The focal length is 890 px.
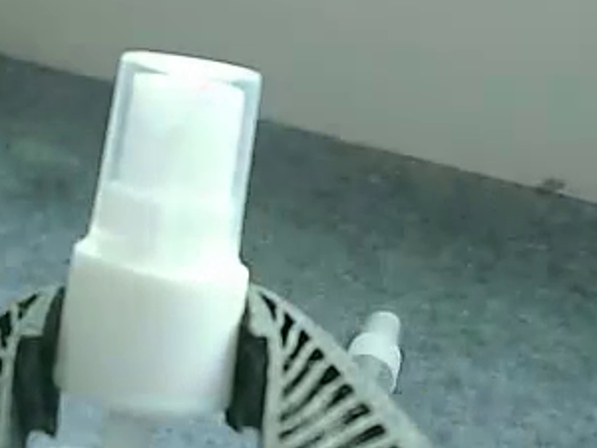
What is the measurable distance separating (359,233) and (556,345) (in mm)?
107

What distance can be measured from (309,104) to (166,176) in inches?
17.43

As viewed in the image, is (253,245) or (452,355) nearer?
(452,355)

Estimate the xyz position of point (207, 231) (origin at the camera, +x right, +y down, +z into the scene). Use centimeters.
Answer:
(-1.2, 0.1, 11.7)

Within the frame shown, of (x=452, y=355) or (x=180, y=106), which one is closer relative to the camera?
(x=180, y=106)

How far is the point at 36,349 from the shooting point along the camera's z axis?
0.114 metres

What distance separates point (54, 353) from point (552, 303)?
364 mm

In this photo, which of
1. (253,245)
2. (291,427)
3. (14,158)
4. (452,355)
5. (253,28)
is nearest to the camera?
(291,427)

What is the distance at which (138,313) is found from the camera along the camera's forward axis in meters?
0.115

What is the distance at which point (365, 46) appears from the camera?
1.706 ft

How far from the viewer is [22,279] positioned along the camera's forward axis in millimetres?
414

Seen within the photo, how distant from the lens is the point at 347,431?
0.101m

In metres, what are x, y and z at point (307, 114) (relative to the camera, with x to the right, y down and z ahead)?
(0.006, -0.068, 0.556)

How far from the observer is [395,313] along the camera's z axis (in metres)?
0.430

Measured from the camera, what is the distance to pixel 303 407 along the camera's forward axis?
0.105 metres

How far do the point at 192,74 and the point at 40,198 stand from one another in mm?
374

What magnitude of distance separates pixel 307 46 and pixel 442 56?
7.8 centimetres

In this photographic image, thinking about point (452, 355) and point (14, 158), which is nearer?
point (452, 355)

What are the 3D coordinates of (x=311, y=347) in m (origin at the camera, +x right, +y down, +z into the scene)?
(0.001, 0.015, 0.115)

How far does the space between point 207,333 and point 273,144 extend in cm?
42.5

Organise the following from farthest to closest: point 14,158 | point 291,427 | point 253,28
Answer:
1. point 253,28
2. point 14,158
3. point 291,427

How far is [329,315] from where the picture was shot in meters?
0.423

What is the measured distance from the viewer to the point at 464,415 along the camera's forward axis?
38.6 cm
